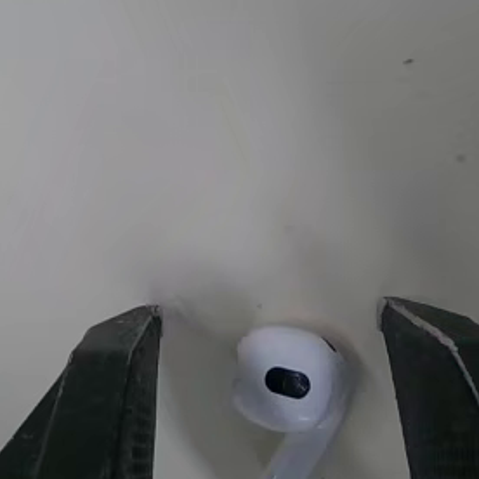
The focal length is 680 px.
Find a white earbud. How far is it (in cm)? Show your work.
Pixel: (290, 384)
Opposite edges: (249, 419), (342, 419)
Size in pixels = 342 - 249 = 93 px
Physical size ≈ 1.5 cm
Distance from the camera = focal length * physical size / size in pixels = 680 * 1.5 / 93 = 11.0 cm
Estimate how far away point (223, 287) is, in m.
0.109
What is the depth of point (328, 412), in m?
0.105
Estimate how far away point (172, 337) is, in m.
0.112
